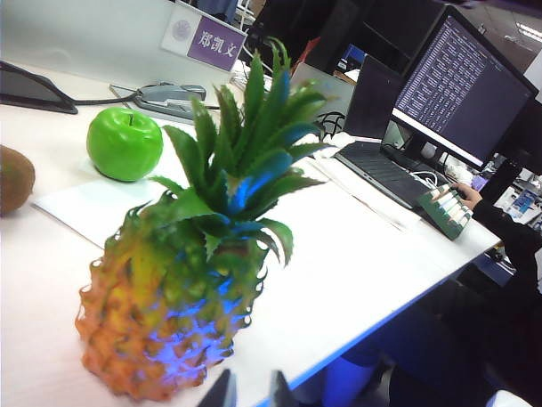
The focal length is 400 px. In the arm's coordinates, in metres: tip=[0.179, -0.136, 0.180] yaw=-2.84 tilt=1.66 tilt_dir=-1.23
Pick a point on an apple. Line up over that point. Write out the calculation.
Apple: at (123, 137)
Spot straight below the gripper: below the image
Gap right in the image ≈ -0.147 m
Gap up in the image ≈ 0.348 m
Image right, in the arm's axes = (cos(yaw), sin(yaw)) = (cos(-2.84), sin(-2.84)) = (-0.955, -0.297)
Image up, in the arm's axes = (-sin(yaw), cos(yaw)) = (0.297, -0.955)
Move = gap right × image right + gap up × image up = -0.147 × (-0.955, -0.297) + 0.348 × (0.297, -0.955) = (0.244, -0.289) m
Goal = tip + move = (0.179, -0.136) + (0.244, -0.289) = (0.423, -0.425) m
Distance to move = √(0.244² + (-0.289)²) = 0.378 m
Already lined up (within 0.02 m)? 0.378 ≥ 0.02, so no
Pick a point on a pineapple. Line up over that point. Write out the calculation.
Pineapple: at (176, 282)
Spot straight below the gripper: below the image
Gap right in the image ≈ -0.029 m
Gap up in the image ≈ 0.108 m
Image right, in the arm's axes = (cos(yaw), sin(yaw)) = (cos(-2.84), sin(-2.84)) = (-0.955, -0.297)
Image up, in the arm's axes = (-sin(yaw), cos(yaw)) = (0.297, -0.955)
Move = gap right × image right + gap up × image up = -0.029 × (-0.955, -0.297) + 0.108 × (0.297, -0.955) = (0.060, -0.095) m
Goal = tip + move = (0.179, -0.136) + (0.060, -0.095) = (0.239, -0.231) m
Distance to move = √(0.060² + (-0.095)²) = 0.112 m
Already lined up (within 0.02 m)? 0.112 ≥ 0.02, so no
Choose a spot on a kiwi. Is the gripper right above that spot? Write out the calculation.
Kiwi: at (16, 168)
Spot straight below the gripper: below the image
Gap right in the image ≈ -0.183 m
Gap up in the image ≈ 0.233 m
Image right, in the arm's axes = (cos(yaw), sin(yaw)) = (cos(-2.84), sin(-2.84)) = (-0.955, -0.297)
Image up, in the arm's axes = (-sin(yaw), cos(yaw)) = (0.297, -0.955)
Move = gap right × image right + gap up × image up = -0.183 × (-0.955, -0.297) + 0.233 × (0.297, -0.955) = (0.244, -0.168) m
Goal = tip + move = (0.179, -0.136) + (0.244, -0.168) = (0.423, -0.304) m
Distance to move = √(0.244² + (-0.168)²) = 0.296 m
Lined up (within 0.02 m)? 0.296 ≥ 0.02, so no
